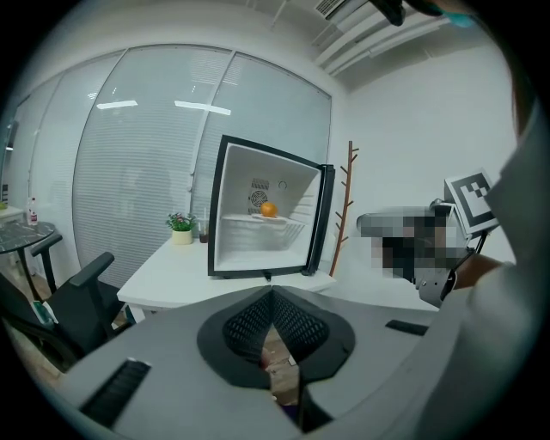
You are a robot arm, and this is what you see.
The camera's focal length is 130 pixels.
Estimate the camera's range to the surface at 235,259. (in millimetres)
Maybe 494 millimeters.
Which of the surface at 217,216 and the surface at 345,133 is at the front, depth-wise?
The surface at 217,216, I think.
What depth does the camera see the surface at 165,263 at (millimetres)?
Roughly 434 millimeters.
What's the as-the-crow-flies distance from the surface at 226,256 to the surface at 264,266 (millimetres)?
About 159 millimeters.
